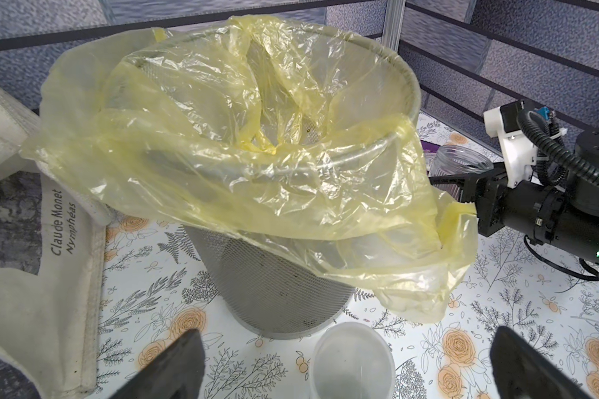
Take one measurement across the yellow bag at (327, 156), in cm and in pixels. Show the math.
Physical size ~ 29.8 cm
Edges: (61, 56), (474, 211)
Apparent size = sqrt((474 - 61)**2 + (211 - 56)**2) = 441 px
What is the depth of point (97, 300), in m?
0.35
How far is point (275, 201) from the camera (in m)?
0.15
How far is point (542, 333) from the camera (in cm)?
37.5
